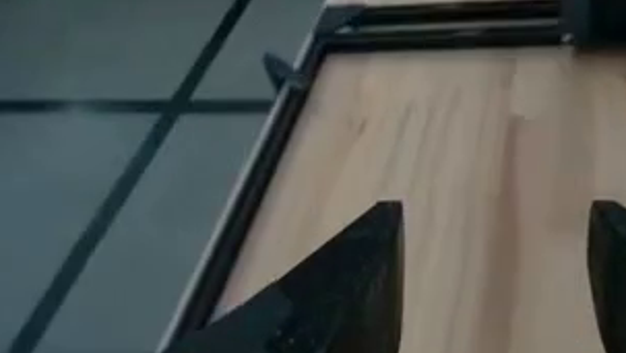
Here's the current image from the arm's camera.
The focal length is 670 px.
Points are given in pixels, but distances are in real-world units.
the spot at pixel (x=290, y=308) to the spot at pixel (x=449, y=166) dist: 62.8cm.
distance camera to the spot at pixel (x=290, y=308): 7.3cm.
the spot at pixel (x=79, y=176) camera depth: 228.8cm.
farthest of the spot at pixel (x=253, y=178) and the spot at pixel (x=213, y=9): The spot at pixel (x=213, y=9).
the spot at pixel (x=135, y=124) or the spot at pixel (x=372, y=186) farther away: The spot at pixel (x=135, y=124).
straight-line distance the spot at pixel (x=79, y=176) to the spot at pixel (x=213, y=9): 87.4cm.
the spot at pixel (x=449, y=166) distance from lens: 68.4cm.
